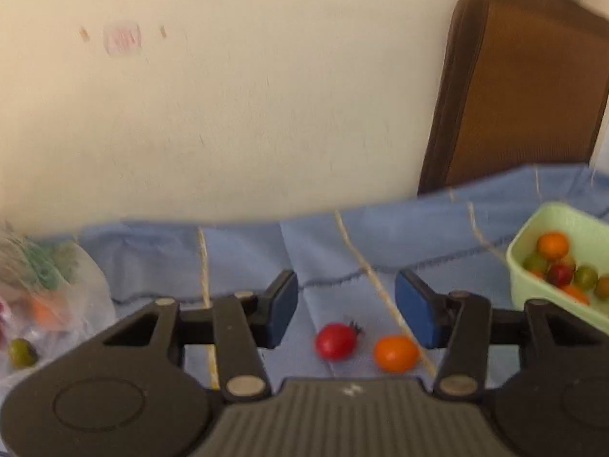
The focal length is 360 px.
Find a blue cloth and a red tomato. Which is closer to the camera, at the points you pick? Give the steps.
Blue cloth: pixel (430, 236), depth: about 40.4 cm
Red tomato: pixel (336, 340), depth: about 24.9 cm
Compare the depths: 24.9 < 40.4
Closer to the camera: red tomato
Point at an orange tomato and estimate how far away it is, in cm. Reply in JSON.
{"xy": [395, 353], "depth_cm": 23.9}
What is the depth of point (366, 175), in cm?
43.8
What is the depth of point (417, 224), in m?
0.413
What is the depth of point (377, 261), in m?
0.360
